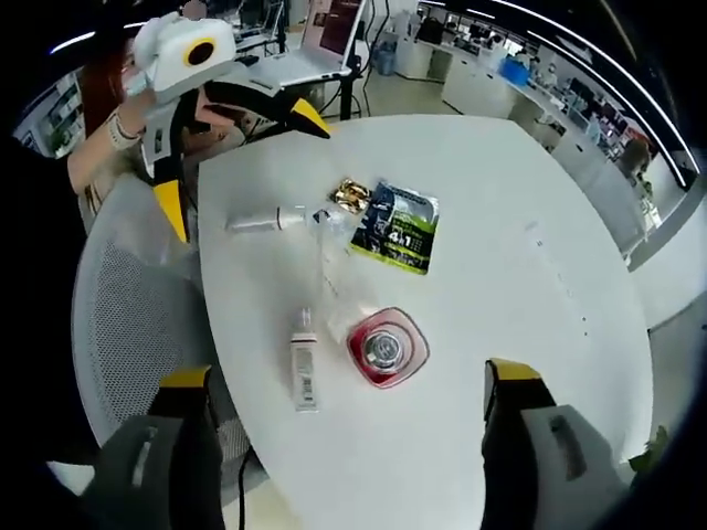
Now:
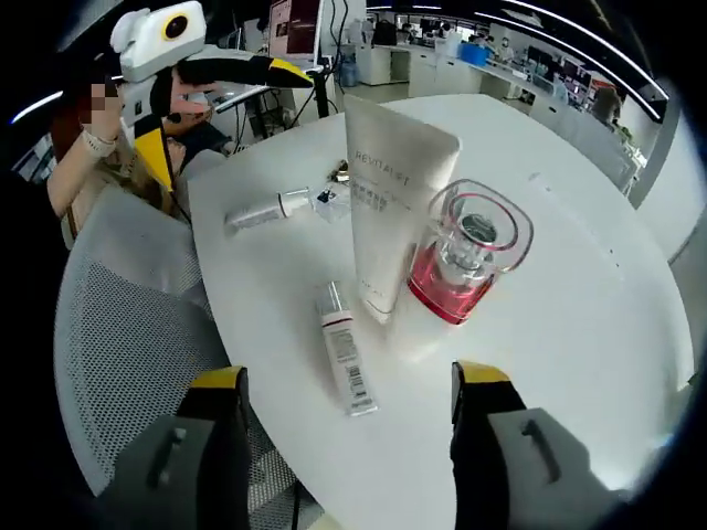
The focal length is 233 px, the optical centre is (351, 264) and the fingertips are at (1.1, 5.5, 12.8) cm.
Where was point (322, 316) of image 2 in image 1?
[293, 332]
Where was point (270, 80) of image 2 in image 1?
[289, 121]
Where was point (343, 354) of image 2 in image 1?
[302, 367]
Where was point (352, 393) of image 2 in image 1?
[303, 396]
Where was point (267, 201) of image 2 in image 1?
[267, 212]
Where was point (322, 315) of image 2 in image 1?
[293, 331]
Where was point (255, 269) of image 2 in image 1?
[247, 275]
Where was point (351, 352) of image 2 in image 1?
[308, 367]
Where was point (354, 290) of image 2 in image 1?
[322, 314]
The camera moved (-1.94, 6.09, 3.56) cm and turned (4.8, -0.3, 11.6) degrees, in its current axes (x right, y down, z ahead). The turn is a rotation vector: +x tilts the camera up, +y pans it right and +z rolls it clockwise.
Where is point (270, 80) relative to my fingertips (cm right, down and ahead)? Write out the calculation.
Same point in image 1: (289, 121)
Lens distortion: too large to triangulate
Depth ≈ 15.3 cm
Right of the camera ≈ -7.4 cm
Down from the camera ≈ -16.9 cm
From the fingertips = (right, down, depth) - fingertips = (-7.4, -16.9, 15.3) - (1.1, 5.5, 12.8) = (-8.5, -22.4, 2.5) cm
Between the fingers? no
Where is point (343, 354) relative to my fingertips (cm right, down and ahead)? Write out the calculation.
Same point in image 1: (302, 367)
Lens distortion: too large to triangulate
Depth ≈ 17.7 cm
Right of the camera ≈ -0.7 cm
Down from the camera ≈ 7.3 cm
From the fingertips = (right, down, depth) - fingertips = (-0.7, 7.3, 17.7) - (1.1, 5.5, 12.8) = (-1.8, 1.8, 4.9) cm
Between the fingers? no
